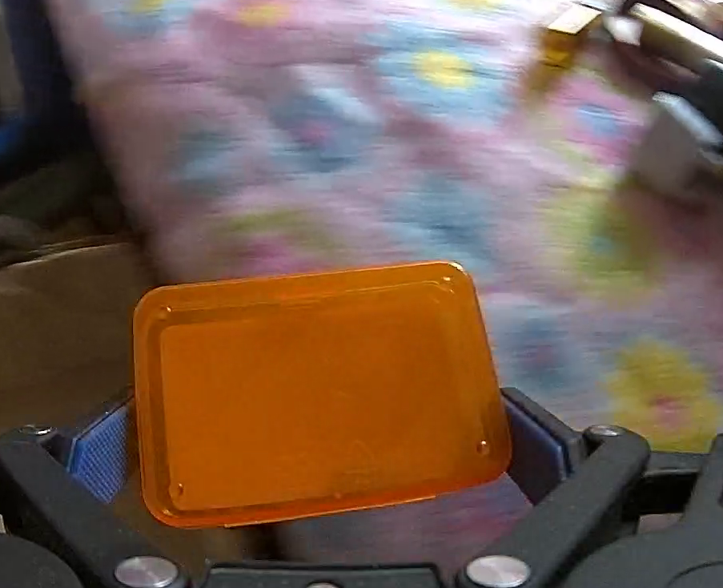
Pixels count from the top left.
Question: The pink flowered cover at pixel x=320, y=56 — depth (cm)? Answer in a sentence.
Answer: From where the picture was taken, the pink flowered cover at pixel x=320, y=56 is about 26.9 centimeters away.

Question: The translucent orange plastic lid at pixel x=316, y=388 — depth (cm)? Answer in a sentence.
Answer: From where the picture was taken, the translucent orange plastic lid at pixel x=316, y=388 is about 12.5 centimeters away.

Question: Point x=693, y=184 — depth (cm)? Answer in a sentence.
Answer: From where the picture was taken, point x=693, y=184 is about 23.5 centimeters away.

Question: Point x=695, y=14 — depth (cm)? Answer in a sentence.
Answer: From where the picture was taken, point x=695, y=14 is about 31.0 centimeters away.

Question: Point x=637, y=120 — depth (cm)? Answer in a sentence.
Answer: From where the picture was taken, point x=637, y=120 is about 26.2 centimeters away.

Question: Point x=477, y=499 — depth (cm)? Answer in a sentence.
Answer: From where the picture was taken, point x=477, y=499 is about 19.7 centimeters away.

